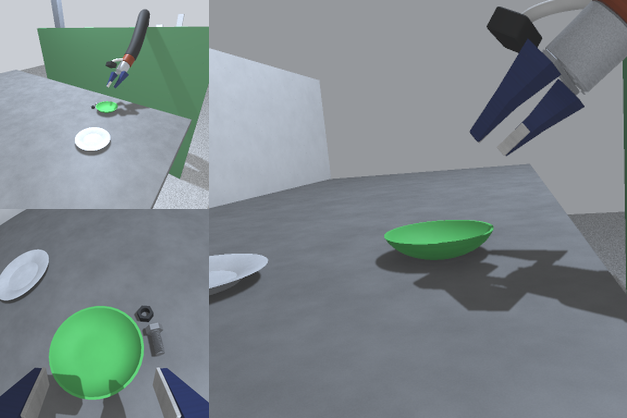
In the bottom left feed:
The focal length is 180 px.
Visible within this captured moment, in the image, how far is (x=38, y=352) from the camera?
0.812 ft

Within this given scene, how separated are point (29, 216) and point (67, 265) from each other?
15.82 inches

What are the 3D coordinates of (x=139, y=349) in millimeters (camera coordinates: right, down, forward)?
(40, 40, 193)

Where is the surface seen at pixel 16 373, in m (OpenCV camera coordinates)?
(-0.136, 0.093, 0.238)

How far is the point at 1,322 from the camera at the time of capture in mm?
301

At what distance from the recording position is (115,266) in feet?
0.969

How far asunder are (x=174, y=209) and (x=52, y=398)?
0.461 m

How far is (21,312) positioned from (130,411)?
24.5 centimetres

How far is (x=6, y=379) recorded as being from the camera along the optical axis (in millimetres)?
236

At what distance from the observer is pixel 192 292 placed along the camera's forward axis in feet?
0.766

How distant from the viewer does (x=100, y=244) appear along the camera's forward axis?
0.337 metres

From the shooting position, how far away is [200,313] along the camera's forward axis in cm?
21.6

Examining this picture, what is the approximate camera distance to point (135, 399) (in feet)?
0.605

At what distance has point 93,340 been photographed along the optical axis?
0.231m

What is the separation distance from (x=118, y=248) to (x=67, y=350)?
210 millimetres

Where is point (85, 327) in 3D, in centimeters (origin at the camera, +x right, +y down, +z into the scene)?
(-2.7, 1.9, 23.9)
